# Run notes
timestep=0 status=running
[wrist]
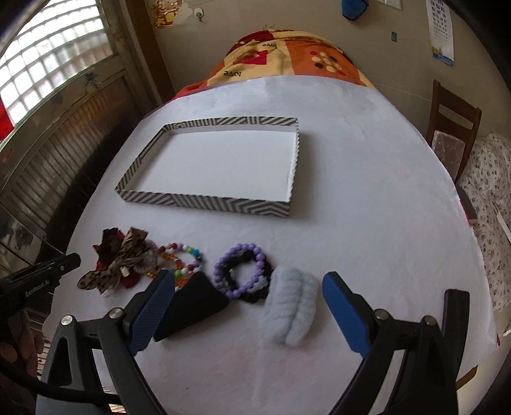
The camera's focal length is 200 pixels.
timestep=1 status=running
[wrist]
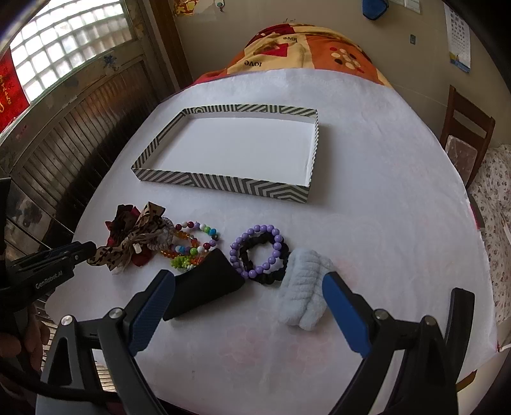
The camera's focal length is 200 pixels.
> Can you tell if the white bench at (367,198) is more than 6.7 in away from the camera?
yep
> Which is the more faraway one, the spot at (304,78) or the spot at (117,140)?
the spot at (117,140)
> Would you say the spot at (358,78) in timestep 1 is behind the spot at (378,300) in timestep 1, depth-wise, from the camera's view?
yep
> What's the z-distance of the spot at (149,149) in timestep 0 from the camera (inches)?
15.6 in
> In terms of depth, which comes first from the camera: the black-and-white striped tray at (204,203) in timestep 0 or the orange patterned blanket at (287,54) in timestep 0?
the black-and-white striped tray
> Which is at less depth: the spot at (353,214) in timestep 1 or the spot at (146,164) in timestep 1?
the spot at (353,214) in timestep 1
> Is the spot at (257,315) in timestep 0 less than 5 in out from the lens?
nope
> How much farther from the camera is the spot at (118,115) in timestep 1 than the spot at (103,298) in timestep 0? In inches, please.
10.0 in
